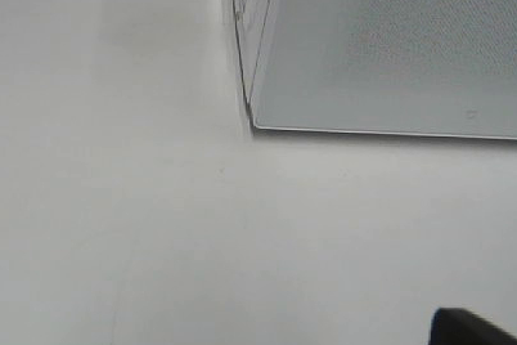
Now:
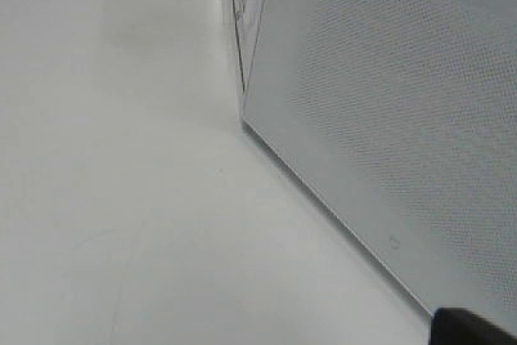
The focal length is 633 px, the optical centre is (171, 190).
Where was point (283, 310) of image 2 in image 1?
[284, 311]
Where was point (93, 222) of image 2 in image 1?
[93, 222]
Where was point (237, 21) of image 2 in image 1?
[237, 21]
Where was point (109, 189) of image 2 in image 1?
[110, 190]
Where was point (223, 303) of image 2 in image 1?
[223, 303]
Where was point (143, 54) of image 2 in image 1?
[143, 54]
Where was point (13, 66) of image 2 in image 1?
[13, 66]
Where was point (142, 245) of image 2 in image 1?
[142, 245]
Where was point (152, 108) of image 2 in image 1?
[152, 108]
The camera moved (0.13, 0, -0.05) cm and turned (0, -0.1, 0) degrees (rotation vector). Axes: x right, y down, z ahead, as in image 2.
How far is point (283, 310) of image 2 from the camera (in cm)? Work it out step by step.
Match in image 1: (284, 311)
Lens distortion: small
With the camera's turn undone = (284, 311) rotated by (0, 0.1, 0) degrees = (285, 311)
Shift in x = 285 − 283 = 2 px, too small to triangulate
Estimated depth ≈ 40.8 cm
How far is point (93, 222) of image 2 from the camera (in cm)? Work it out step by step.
Match in image 1: (93, 222)
Lens distortion: small
With the camera's turn undone = (93, 222) rotated by (0, 0.1, 0) degrees = (94, 222)
Shift in x = 94 − 93 = 1 px, too small to triangulate
Estimated depth ≈ 45.0 cm
